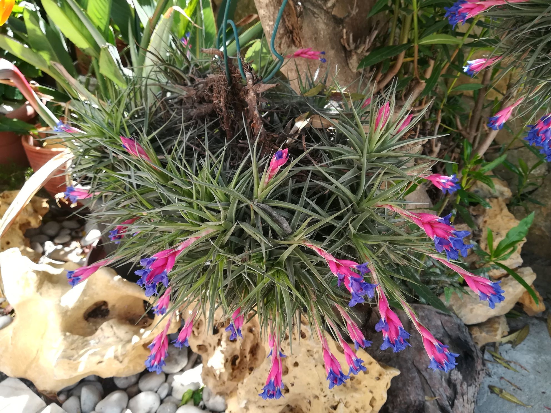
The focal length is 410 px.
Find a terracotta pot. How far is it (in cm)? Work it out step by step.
Position in the image: (41, 160)
Opposite edges: (26, 135), (63, 190)
Size in the image = √((63 − 26)² + (190 − 135)²) = 66 px
True size ≈ 10.9 cm
Depth = focal length × true size ÷ size in the image = 410 × 10.9 ÷ 66 = 67.7 cm
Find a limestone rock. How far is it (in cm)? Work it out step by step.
Position in the image: (482, 308)
Opposite edges: (458, 315), (535, 278)
Size in the image = √((535 − 458)² + (315 − 278)²) = 85 px
True size ≈ 12.0 cm
Depth = focal length × true size ÷ size in the image = 410 × 12.0 ÷ 85 = 57.9 cm
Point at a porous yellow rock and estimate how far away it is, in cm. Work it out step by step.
Position in the image: (489, 330)
Opposite edges: (473, 337), (507, 324)
Size in the image = √((507 − 473)² + (337 − 324)²) = 36 px
True size ≈ 5.2 cm
Depth = focal length × true size ÷ size in the image = 410 × 5.2 ÷ 36 = 59.2 cm
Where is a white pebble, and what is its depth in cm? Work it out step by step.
Position in the image: (86, 383)
Opposite edges: (69, 392), (102, 386)
Size in the image = √((102 − 69)² + (392 − 386)²) = 34 px
True size ≈ 4.3 cm
Depth = focal length × true size ÷ size in the image = 410 × 4.3 ÷ 34 = 51.9 cm
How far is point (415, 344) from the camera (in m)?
0.451
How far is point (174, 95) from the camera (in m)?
0.388
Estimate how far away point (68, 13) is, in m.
0.499
